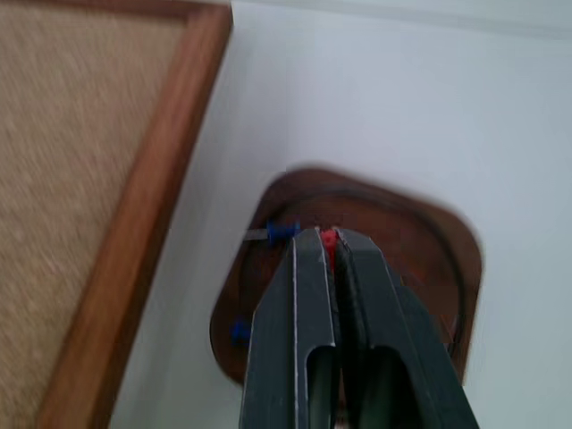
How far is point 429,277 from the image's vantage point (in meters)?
0.138

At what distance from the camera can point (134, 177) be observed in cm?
14.8

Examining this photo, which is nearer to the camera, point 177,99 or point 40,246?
point 40,246

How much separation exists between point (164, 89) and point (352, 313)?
0.145 meters

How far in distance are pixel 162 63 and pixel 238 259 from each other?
0.357ft

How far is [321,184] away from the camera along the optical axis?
15.2cm

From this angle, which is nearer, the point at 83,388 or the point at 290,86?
the point at 83,388

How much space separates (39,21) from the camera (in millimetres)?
187

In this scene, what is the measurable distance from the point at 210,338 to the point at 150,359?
2.3 centimetres

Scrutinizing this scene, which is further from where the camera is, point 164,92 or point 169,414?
point 164,92

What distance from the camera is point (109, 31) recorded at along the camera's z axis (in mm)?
185

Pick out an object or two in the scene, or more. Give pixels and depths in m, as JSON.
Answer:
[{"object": "red pushpin", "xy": [329, 239], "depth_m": 0.087}]

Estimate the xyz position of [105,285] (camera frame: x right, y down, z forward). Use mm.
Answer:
(-66, 27, 131)

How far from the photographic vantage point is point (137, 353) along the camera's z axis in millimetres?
127

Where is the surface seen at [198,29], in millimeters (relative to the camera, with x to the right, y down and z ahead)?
(-42, -94, 179)

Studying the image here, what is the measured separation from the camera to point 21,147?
0.512 ft

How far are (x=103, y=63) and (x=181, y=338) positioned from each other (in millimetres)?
140

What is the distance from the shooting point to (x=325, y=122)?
174 mm
